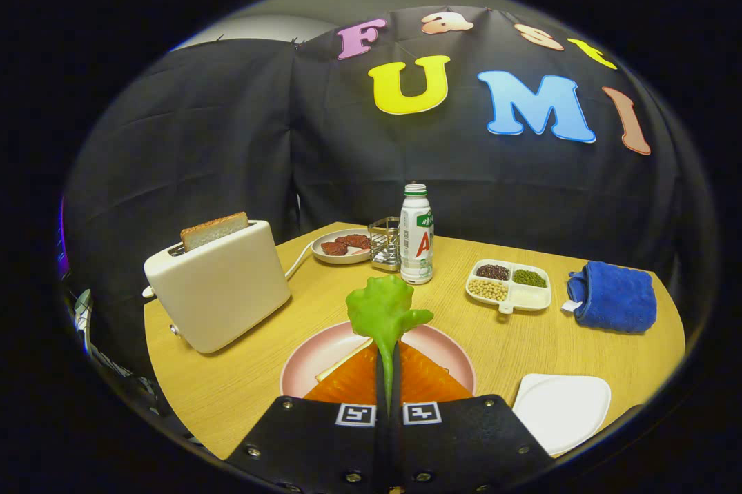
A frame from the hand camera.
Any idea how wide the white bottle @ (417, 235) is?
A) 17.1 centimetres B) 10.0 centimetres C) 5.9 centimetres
C
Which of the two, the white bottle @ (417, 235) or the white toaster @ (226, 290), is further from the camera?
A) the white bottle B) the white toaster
A
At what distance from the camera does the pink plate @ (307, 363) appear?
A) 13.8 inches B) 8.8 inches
B
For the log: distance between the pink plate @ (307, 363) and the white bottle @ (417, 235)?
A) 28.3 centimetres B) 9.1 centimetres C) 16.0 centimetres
A
